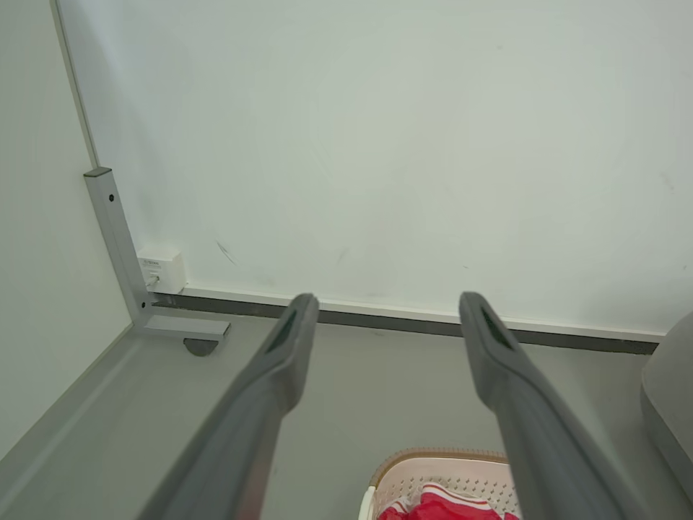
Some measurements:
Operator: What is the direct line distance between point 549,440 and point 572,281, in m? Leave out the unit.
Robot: 0.843
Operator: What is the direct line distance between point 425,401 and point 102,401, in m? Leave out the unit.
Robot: 0.622
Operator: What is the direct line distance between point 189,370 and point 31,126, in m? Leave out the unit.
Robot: 0.492
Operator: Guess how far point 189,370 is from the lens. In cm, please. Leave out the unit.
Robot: 75.2
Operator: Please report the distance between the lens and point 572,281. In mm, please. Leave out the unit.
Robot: 753
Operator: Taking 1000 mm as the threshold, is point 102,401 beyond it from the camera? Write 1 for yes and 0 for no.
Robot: 0
